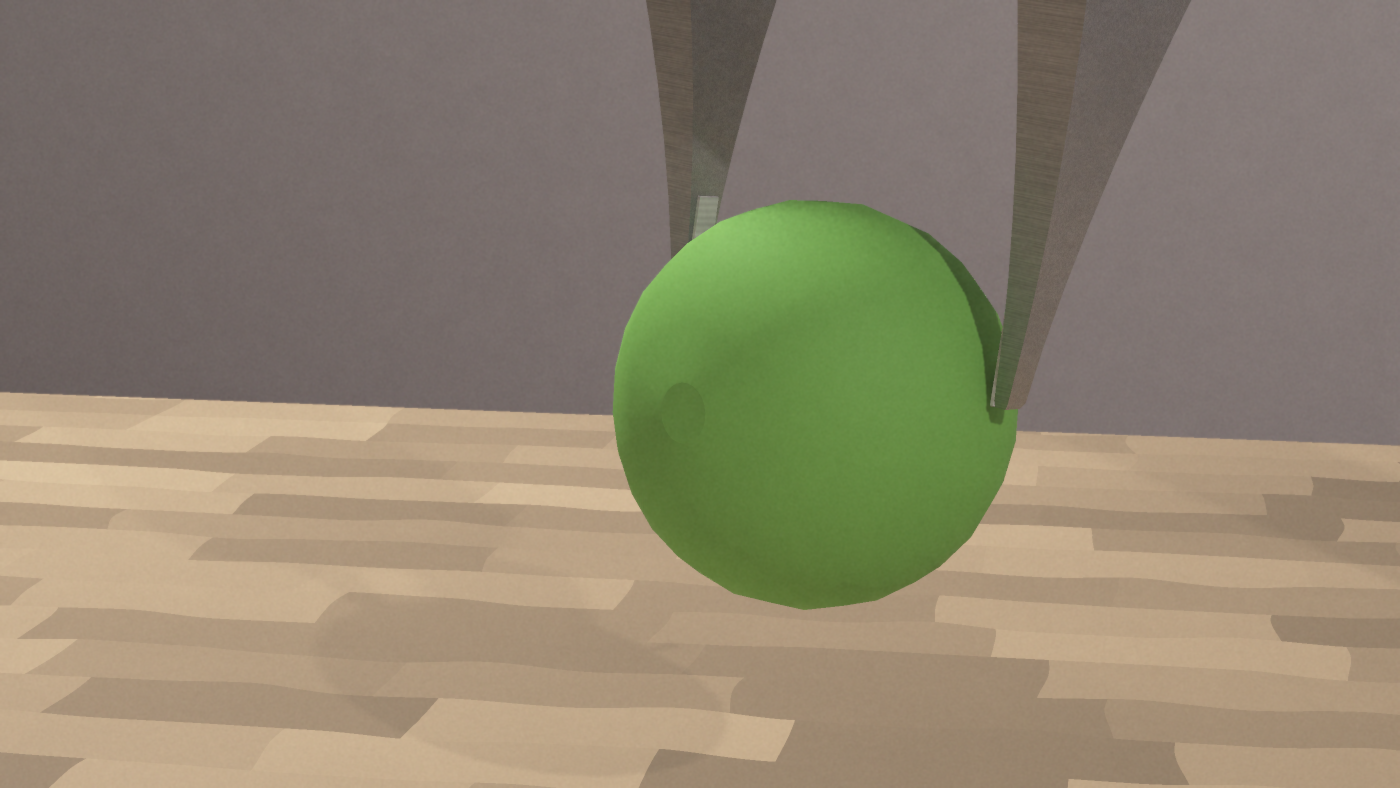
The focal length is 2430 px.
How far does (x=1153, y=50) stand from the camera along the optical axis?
42.1cm

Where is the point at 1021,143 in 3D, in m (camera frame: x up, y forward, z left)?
(0.043, 0.419, -0.056)

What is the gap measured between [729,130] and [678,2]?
0.029 metres

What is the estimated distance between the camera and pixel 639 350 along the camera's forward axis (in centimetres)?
44.5

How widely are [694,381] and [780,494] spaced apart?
2.6cm

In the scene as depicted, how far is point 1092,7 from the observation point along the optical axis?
0.403 meters

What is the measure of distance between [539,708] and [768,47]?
2674mm

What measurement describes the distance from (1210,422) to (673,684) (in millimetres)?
2516

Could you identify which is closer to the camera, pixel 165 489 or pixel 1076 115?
pixel 1076 115

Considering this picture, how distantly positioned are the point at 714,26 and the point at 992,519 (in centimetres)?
29.7

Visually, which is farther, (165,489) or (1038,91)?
(165,489)

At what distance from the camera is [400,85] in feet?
11.294

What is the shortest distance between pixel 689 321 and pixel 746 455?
0.027 metres

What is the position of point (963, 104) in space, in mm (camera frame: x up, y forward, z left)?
(367, 3081, -334)

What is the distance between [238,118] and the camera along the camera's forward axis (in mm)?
3575

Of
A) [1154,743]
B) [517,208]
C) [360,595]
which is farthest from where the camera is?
[517,208]

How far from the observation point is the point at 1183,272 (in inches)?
117.93

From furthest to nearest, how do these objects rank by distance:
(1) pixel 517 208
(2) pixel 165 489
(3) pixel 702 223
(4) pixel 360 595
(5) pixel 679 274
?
(1) pixel 517 208 → (2) pixel 165 489 → (4) pixel 360 595 → (3) pixel 702 223 → (5) pixel 679 274

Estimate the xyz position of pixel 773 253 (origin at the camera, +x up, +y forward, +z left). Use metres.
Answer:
(0.025, 0.434, -0.013)

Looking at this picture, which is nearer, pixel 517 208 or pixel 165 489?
pixel 165 489

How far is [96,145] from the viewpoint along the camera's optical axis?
12.138ft

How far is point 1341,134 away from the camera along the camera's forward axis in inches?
113.43

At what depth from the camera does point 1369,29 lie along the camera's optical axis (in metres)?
2.845
